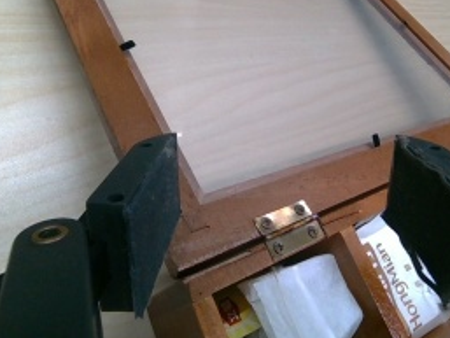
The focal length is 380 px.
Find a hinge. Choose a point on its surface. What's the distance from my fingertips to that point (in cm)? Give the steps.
Where the fingertips would meet: at (286, 168), depth ≈ 11.4 cm
Hinge: at (291, 228), depth ≈ 13.4 cm
Ahead = object depth − fingertip depth = 13.4 − 11.4 = 2.0 cm
Right of the fingertips ≈ 0.4 cm
Down from the fingertips ≈ 2.2 cm
Total distance = √(ahead² + right² + down²) = √(2.0² + 0.4² + 2.2²) = 3.0 cm
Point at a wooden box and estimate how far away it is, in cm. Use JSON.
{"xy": [253, 51], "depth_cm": 24.4}
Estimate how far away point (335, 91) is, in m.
0.26
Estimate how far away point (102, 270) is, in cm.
6.7
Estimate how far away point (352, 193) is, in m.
0.16
